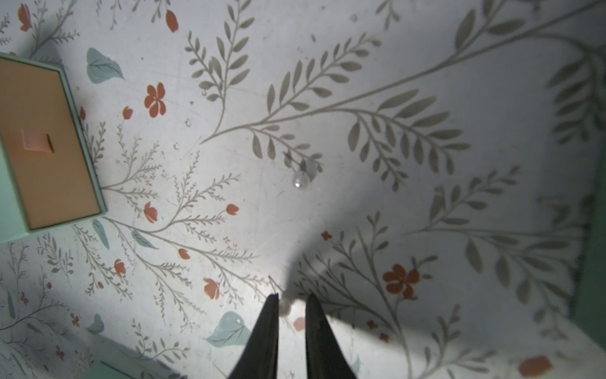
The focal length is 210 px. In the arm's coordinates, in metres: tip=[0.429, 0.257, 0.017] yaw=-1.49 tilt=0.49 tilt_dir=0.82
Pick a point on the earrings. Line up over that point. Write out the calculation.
Earrings: pixel (284, 307)
Spot straight below the gripper: (299, 299)
Offset right in the picture ≈ -0.007 m
Offset up in the picture ≈ -0.005 m
Picture right, in the arm's axes = (cos(yaw), sin(yaw)) = (cos(-1.49), sin(-1.49)) = (0.081, -0.997)
Picture up, in the arm's axes = (-sin(yaw), cos(yaw)) = (0.997, 0.081)
Move = offset right * picture right + offset up * picture up = -0.007 * (0.081, -0.997) + (-0.005) * (0.997, 0.081) = (-0.006, 0.007) m
Goal = tip + move = (0.429, 0.257) + (-0.006, 0.007) = (0.423, 0.264) m
Length of the move = sqrt((-0.006)^2 + 0.007^2) = 0.009 m
Already lined up (within 0.02 m)? 0.009 < 0.02, so yes
